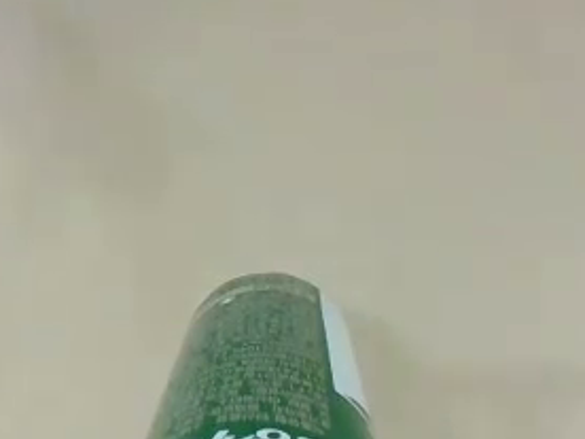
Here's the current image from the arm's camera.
From this vantage point, how far off is the surface at (x=558, y=348)?
Answer: ~340 mm
Work out how far the surface at (x=168, y=1) is from the surface at (x=164, y=5).
Answer: ~3 mm
Checking: how far is the surface at (x=164, y=5) from my camera right now?
Answer: ~396 mm
How far does the camera sit from the surface at (x=452, y=172)?
Answer: ~358 mm
